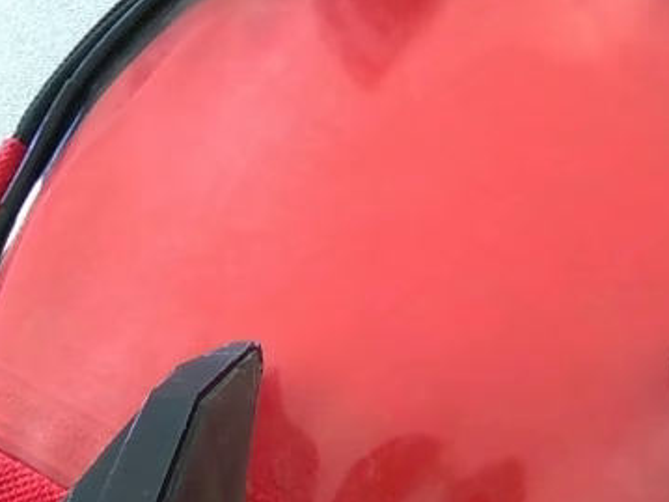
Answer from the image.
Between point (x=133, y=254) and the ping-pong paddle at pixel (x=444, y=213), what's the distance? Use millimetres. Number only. 64
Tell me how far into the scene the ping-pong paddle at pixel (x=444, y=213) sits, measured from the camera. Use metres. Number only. 0.147
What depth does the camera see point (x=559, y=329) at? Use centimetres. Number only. 13.4
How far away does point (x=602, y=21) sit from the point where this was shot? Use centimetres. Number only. 15.9
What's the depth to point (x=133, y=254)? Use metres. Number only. 0.154
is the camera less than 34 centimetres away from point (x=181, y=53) Yes.
